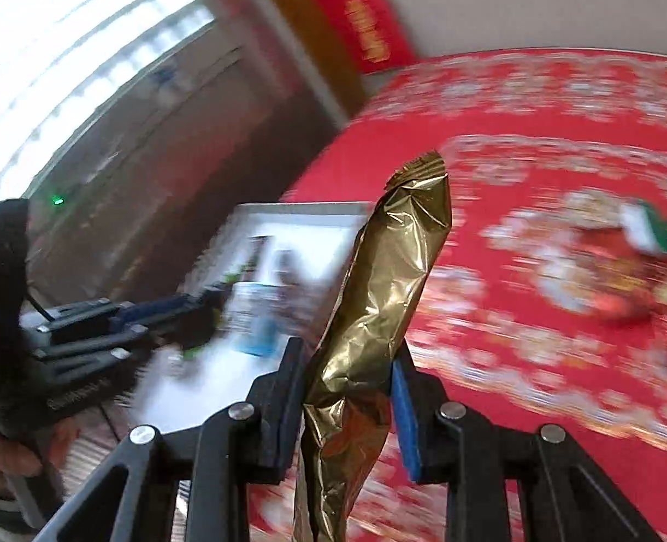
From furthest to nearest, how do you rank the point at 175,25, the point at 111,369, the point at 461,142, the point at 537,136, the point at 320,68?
the point at 320,68, the point at 175,25, the point at 461,142, the point at 537,136, the point at 111,369

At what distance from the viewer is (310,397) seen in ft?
0.340

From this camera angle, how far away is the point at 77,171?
0.430 meters

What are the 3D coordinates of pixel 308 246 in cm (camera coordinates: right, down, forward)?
(-2.9, -2.8, 38.5)

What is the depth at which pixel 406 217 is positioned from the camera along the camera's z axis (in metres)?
0.110

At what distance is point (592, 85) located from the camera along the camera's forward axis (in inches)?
11.87

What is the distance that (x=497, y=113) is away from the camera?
14.28 inches

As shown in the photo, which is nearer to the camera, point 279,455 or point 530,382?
point 279,455

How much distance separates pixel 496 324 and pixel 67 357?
268 millimetres

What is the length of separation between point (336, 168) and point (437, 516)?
43.8 centimetres

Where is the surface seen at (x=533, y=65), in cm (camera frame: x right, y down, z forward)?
(31.6, -32.5, 39.1)

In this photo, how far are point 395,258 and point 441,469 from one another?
0.067 meters

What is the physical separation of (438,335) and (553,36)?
0.568 meters

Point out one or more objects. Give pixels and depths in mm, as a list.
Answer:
- gold bar (378,306): 108 mm
- red tablecloth (596,109): 277 mm

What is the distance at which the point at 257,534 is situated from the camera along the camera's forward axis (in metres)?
0.205

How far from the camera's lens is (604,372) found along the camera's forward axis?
157 millimetres

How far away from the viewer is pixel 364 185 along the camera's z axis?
1.342 feet

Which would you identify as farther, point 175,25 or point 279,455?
point 175,25
